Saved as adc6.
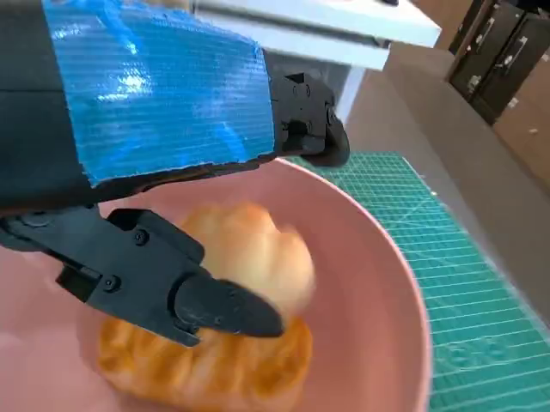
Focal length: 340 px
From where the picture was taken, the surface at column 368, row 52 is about 92.3 cm away.
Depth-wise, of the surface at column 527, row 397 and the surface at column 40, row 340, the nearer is the surface at column 40, row 340.
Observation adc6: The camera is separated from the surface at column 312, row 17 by 86.2 cm.
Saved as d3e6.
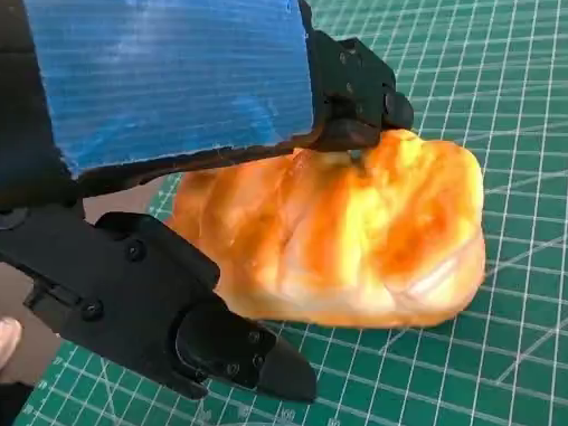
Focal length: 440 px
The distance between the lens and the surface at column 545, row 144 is 16.4 cm.
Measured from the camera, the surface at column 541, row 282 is 13.7 cm away.
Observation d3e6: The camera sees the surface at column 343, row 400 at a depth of 14.1 cm.
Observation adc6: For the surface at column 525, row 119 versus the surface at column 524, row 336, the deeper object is the surface at column 525, row 119.
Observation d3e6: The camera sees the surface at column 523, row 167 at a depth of 16.2 cm.
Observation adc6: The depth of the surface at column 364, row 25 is 87.2 cm.
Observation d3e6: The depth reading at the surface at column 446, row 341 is 13.9 cm.
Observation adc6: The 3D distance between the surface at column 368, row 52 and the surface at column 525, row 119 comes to 176.0 cm.
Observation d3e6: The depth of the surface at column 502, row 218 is 15.5 cm.
